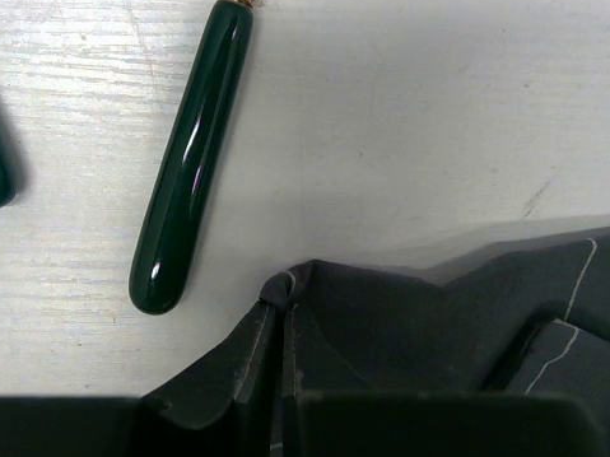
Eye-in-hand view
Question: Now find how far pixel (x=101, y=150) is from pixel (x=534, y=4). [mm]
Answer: My estimate is 118 mm.

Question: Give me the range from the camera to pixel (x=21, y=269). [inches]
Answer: It's roughly 5.2 in from the lens.

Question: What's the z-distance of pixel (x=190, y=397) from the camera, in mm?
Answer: It's about 76 mm away.

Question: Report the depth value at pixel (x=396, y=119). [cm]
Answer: That's 13.5 cm.

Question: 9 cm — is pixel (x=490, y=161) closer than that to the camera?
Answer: nope

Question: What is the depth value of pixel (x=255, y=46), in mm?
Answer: Pixel (x=255, y=46) sits about 126 mm away.

